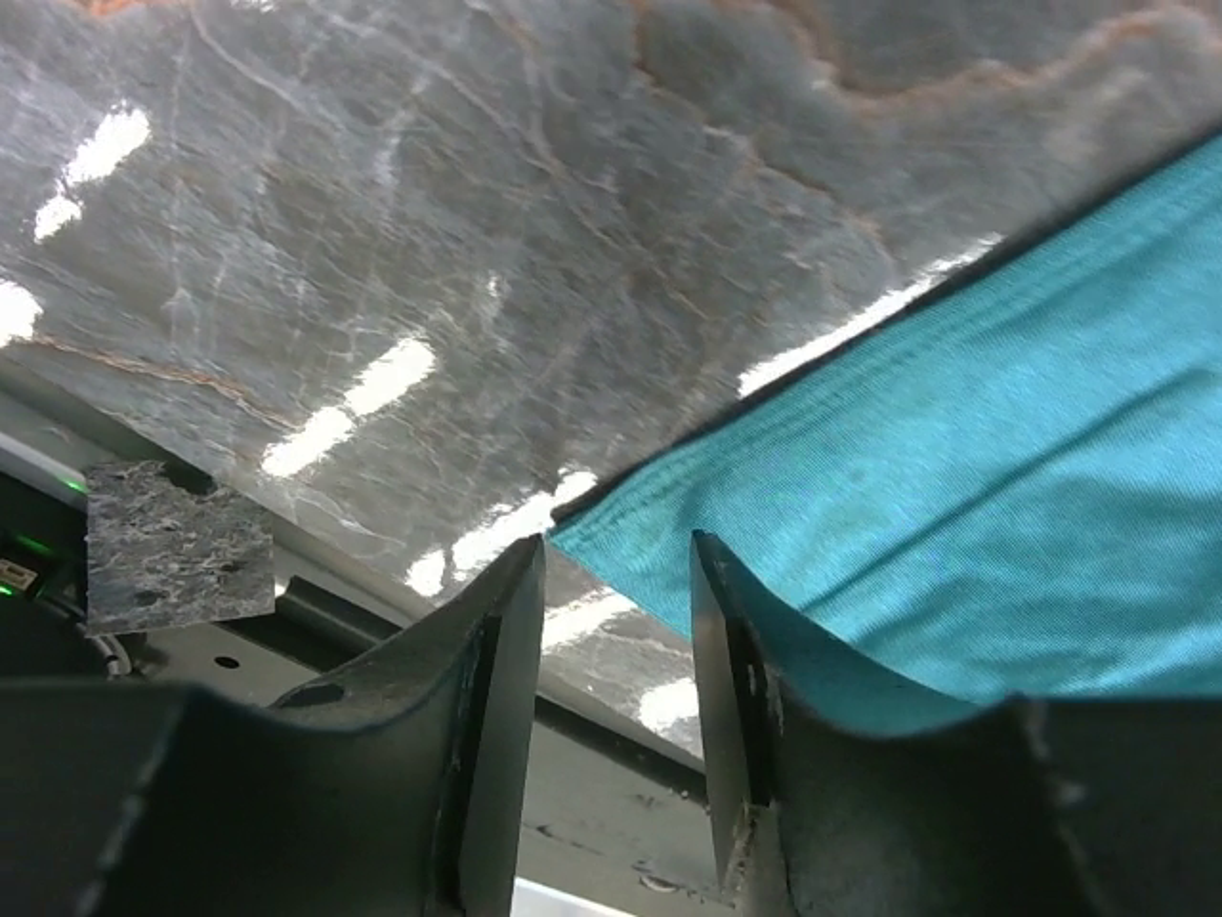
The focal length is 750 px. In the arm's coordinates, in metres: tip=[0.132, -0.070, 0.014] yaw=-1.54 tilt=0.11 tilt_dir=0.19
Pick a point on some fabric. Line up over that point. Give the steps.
Fabric: at (986, 495)
Spot straight below the gripper: (614, 515)
Offset right in the image: about 0.075 m
Offset up in the image: about 0.008 m
Image right, in the arm's axes = (cos(yaw), sin(yaw)) = (cos(-1.54), sin(-1.54)) = (0.031, -1.000)
Image up, in the arm's axes = (-sin(yaw), cos(yaw)) = (1.000, 0.031)
Move = offset right * image right + offset up * image up = 0.075 * (0.031, -1.000) + 0.008 * (1.000, 0.031) = (0.010, -0.075) m
Target = tip + move = (0.132, -0.070) + (0.010, -0.075) = (0.142, -0.145) m
Distance to move = sqrt(0.010^2 + (-0.075)^2) = 0.076 m
Lined up before moving (within 0.02 m)? 0.076 >= 0.02, so no
